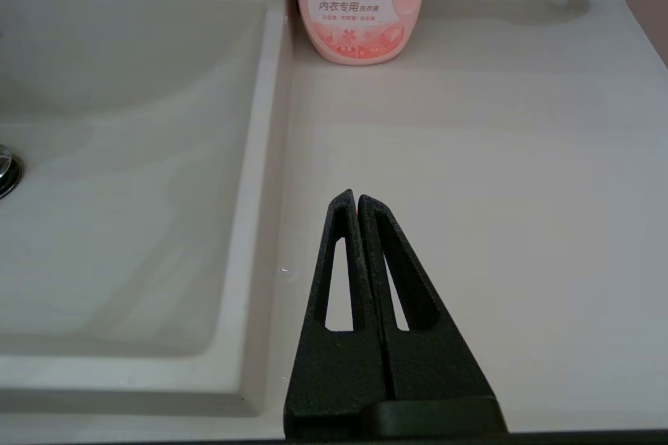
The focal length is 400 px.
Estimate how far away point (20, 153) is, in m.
0.41
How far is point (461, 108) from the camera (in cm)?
35.6
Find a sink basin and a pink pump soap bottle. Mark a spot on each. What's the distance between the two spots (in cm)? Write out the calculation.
Sink basin: at (102, 277), depth ≈ 32.8 cm
Pink pump soap bottle: at (360, 29), depth ≈ 35.1 cm
Offset in the image plane ≈ 30.6 cm
Depth offset = 35.1 - 32.8 = 2.3 cm
Distance = √(offset in the image plane² + depth offset²) = √(30.6² + 2.3²) = 30.7 cm
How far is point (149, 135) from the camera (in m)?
0.40
